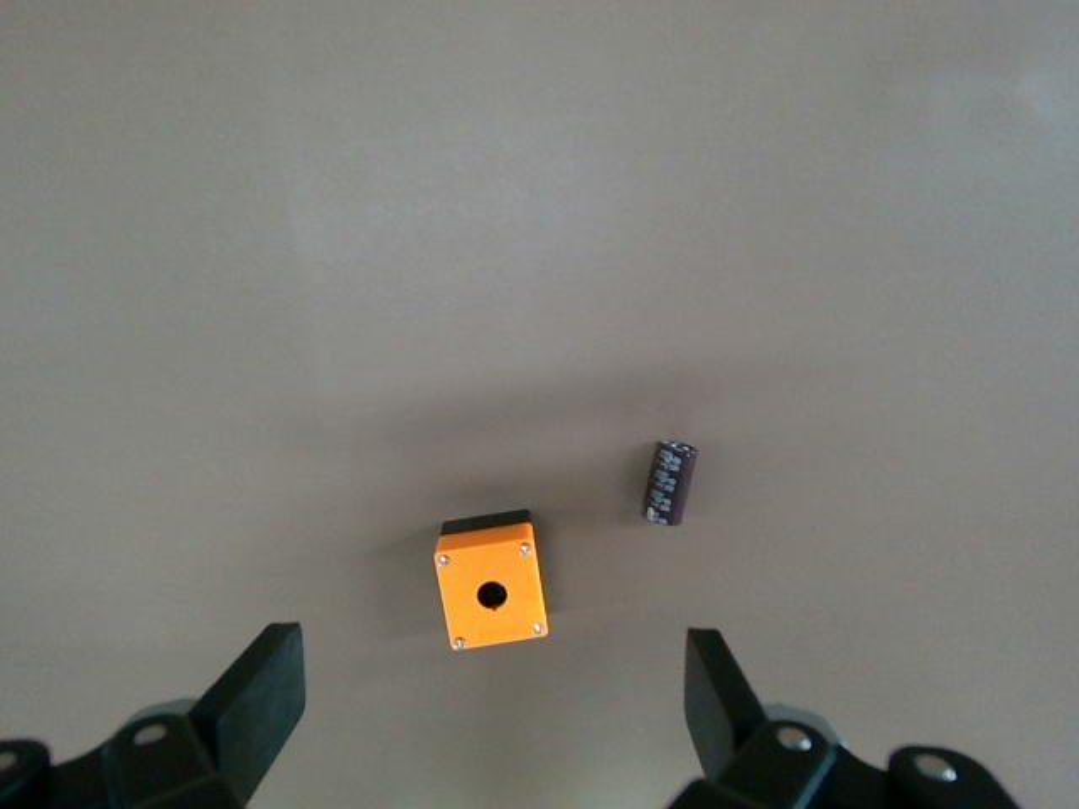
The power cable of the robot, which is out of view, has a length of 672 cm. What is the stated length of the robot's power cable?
672 cm

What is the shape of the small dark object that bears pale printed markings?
The object is cylindrical.

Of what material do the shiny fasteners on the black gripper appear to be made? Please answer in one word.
Metal

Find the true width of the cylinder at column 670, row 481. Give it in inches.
Close to 1.3 inches.

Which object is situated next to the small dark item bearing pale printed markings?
An orange and black box

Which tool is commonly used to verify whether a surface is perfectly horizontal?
A spirit level

